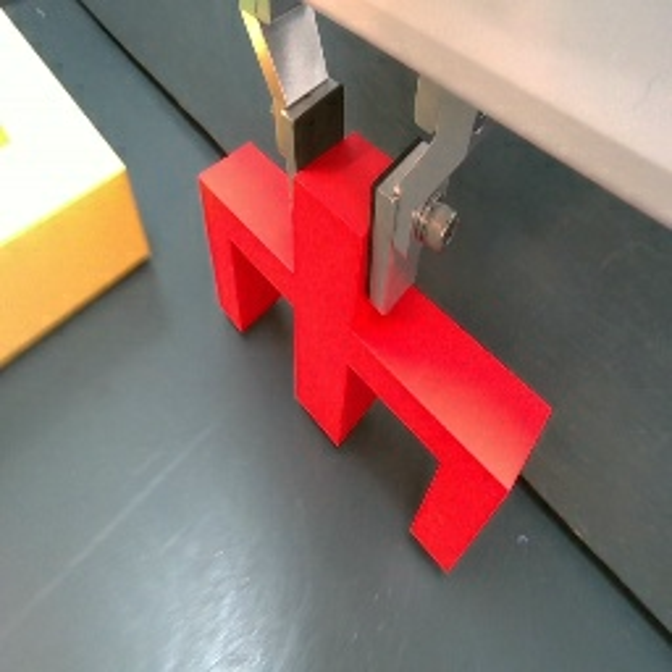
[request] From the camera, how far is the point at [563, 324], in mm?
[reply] 190mm
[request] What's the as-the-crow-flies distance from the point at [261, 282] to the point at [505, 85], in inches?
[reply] 6.7in
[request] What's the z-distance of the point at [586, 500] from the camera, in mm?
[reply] 187mm
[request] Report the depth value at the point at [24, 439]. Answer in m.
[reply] 0.199m
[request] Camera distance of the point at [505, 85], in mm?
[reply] 67mm
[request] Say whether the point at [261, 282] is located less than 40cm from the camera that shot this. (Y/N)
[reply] Y
